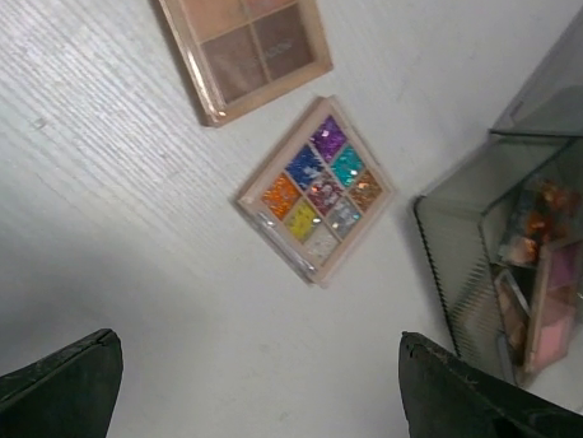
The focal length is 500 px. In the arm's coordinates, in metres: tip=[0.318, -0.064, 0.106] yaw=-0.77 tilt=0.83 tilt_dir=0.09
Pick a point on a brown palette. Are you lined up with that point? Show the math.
Brown palette: pixel (241, 41)
Going straight down, the gripper lands at: (143, 275)
Error right in the image: about 0.047 m
Error up in the image: about 0.098 m
Image right, in the arm's axes = (cos(yaw), sin(yaw)) = (cos(-0.77), sin(-0.77)) = (0.718, -0.696)
Image up, in the arm's axes = (-sin(yaw), cos(yaw)) = (0.696, 0.718)
Move = error right * image right + error up * image up = 0.047 * (0.718, -0.696) + 0.098 * (0.696, 0.718) = (0.102, 0.038) m
Target = tip + move = (0.318, -0.064) + (0.102, 0.038) = (0.420, -0.026) m
Distance to move = sqrt(0.102^2 + 0.038^2) = 0.109 m
Lined up (within 0.02 m)? 0.109 >= 0.02, so no
